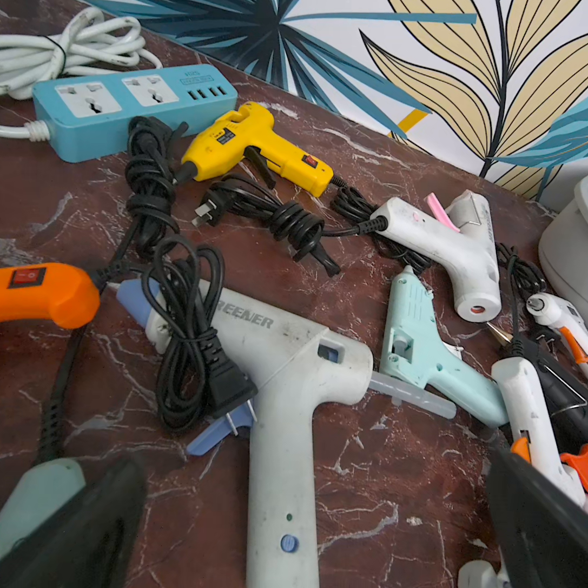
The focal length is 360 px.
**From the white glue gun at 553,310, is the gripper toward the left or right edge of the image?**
left

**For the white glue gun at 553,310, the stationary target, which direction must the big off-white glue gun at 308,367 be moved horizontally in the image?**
right

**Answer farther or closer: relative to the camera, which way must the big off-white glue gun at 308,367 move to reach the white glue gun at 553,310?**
farther

